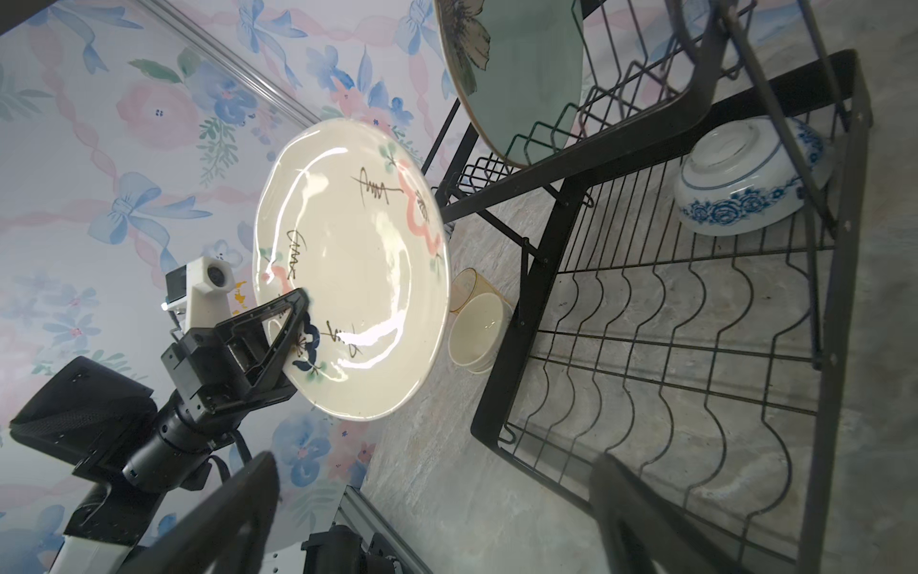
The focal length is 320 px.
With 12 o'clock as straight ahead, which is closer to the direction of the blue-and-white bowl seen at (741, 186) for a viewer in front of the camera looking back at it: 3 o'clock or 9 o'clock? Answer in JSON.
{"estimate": "9 o'clock"}
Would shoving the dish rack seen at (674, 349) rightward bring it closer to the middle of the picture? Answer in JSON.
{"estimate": "no"}
